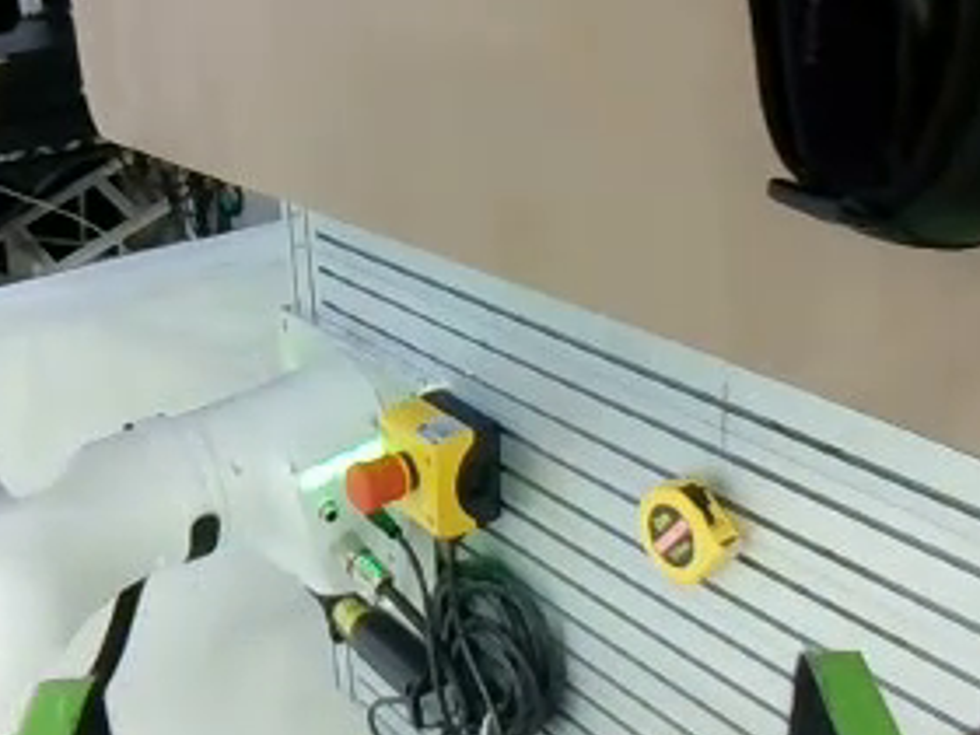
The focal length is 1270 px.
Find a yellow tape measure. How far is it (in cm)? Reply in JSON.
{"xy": [691, 533], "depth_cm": 70.4}
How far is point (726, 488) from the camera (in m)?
0.71
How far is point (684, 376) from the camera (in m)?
0.71
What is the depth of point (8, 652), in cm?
84.0
